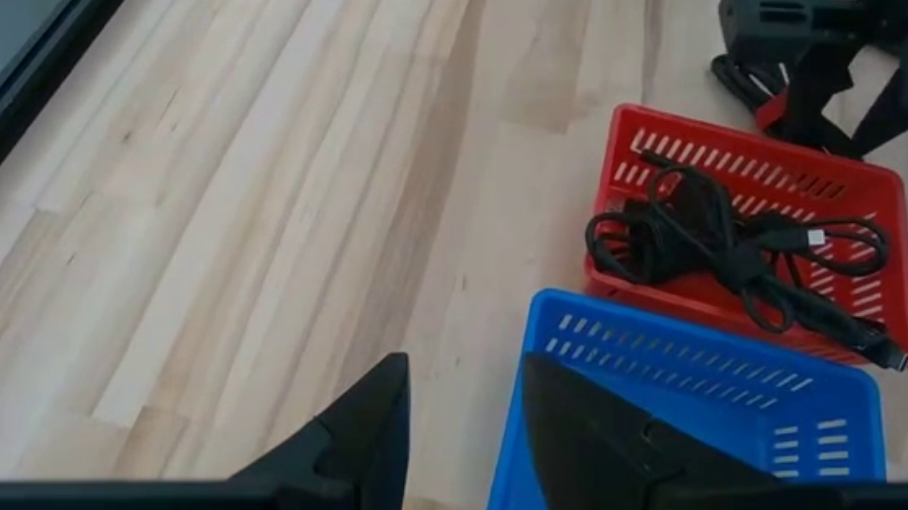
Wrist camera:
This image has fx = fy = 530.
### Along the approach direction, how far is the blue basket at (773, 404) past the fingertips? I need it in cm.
Roughly 12.9 centimeters.

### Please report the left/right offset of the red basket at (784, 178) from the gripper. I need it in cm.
Looks like 19.0 centimeters right.

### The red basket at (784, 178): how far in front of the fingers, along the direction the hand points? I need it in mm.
About 197 millimeters along the axis.

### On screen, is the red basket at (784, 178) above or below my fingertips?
The red basket at (784, 178) appears above the fingertips in the picture.

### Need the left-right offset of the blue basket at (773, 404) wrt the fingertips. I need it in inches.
That's 6.5 inches right.

